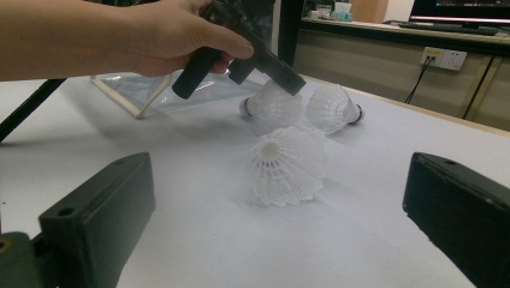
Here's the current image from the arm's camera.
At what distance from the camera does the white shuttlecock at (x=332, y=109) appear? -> 33.0 cm
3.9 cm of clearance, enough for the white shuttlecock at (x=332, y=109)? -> no
